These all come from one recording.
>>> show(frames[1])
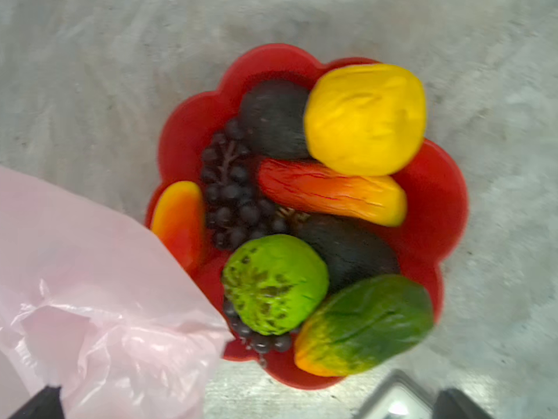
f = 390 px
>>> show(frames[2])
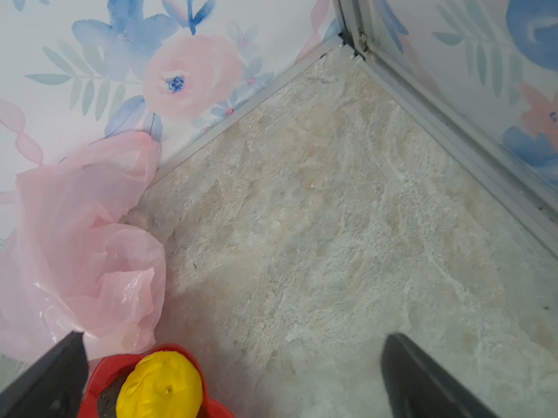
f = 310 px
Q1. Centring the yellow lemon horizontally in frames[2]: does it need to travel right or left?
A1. right

